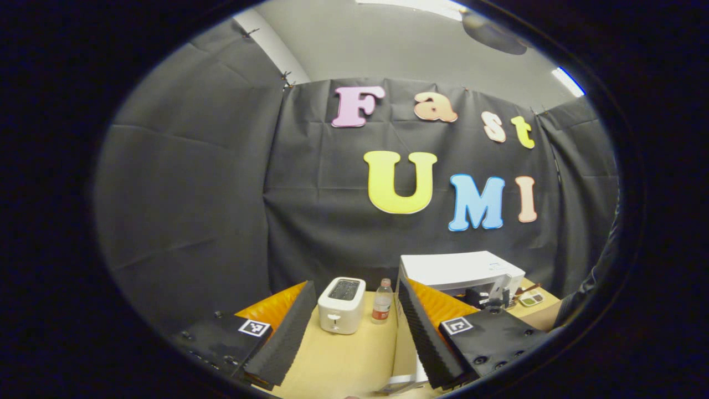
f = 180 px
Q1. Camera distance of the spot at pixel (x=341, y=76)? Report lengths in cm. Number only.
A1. 190.3

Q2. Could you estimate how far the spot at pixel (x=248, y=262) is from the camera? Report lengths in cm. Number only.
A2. 63.7

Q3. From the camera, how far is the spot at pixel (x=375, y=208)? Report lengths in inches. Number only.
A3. 31.1

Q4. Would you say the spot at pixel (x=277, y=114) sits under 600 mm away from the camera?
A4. no

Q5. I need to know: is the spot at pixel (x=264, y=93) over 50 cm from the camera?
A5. yes

